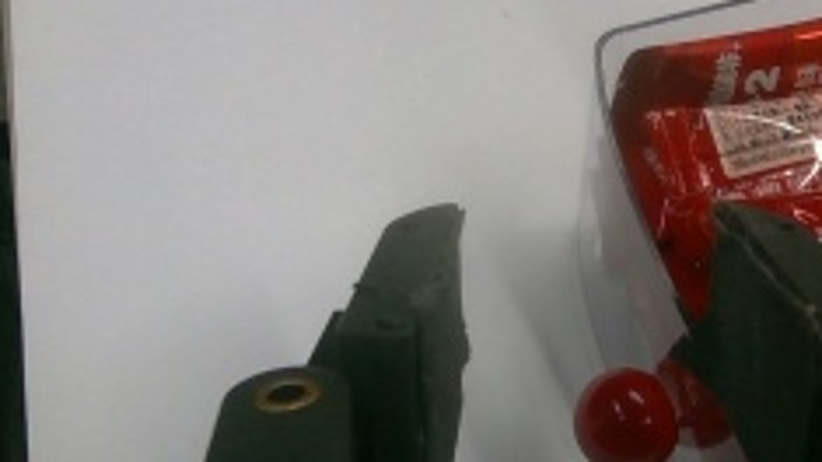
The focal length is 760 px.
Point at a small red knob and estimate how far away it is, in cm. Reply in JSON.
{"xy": [624, 411], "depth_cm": 9.8}
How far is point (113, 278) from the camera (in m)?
0.155
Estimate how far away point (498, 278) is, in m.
0.174
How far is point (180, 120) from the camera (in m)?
0.182
